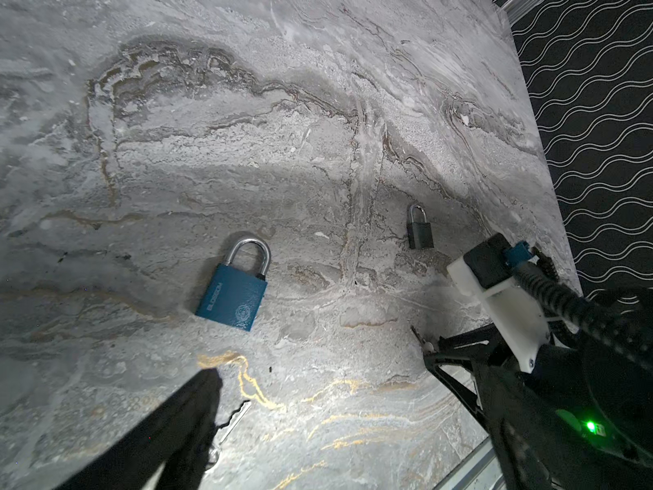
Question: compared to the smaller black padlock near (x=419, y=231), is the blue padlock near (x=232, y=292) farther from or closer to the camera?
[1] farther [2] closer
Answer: [2] closer

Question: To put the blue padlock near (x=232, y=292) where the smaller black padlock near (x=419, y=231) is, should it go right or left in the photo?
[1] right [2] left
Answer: [1] right

